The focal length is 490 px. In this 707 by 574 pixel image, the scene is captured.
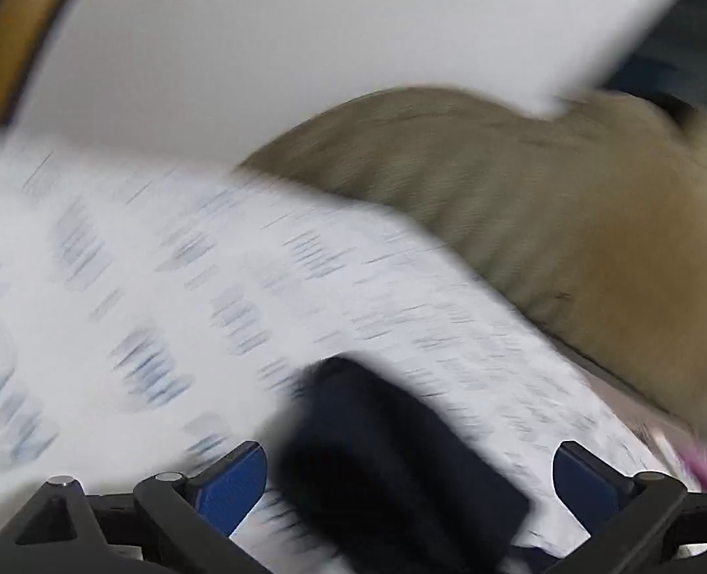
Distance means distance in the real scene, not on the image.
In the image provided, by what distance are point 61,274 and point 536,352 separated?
0.53 meters

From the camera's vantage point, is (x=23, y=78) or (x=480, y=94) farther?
(x=480, y=94)

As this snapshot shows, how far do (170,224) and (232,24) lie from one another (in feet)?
1.76

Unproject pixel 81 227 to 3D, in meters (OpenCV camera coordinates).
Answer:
(-0.130, -0.031, 0.210)

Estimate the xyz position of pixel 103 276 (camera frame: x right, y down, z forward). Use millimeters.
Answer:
(-108, -6, 194)

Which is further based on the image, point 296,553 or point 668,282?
point 668,282

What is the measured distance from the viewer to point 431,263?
611mm

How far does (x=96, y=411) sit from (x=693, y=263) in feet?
4.35

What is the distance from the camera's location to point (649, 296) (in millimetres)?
1078

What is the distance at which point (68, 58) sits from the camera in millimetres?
597

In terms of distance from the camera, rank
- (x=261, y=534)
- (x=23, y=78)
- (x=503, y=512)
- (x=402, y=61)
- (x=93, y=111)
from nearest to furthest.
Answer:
1. (x=261, y=534)
2. (x=503, y=512)
3. (x=23, y=78)
4. (x=93, y=111)
5. (x=402, y=61)

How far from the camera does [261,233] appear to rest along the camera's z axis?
34.2 cm

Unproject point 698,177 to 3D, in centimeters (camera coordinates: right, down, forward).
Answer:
(78.6, -27.7, 92.8)

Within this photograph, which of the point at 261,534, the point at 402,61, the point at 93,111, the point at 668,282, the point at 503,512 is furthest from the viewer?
the point at 668,282

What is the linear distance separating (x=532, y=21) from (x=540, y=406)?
2.251ft

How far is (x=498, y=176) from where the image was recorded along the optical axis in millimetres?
844

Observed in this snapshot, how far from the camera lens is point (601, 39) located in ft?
2.62

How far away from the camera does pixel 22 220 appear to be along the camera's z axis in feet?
0.60

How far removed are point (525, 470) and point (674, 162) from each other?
919 mm

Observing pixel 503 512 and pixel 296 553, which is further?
pixel 503 512

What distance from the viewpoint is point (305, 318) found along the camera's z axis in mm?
288

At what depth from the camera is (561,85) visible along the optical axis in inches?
32.65

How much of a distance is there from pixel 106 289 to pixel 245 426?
3.22 inches
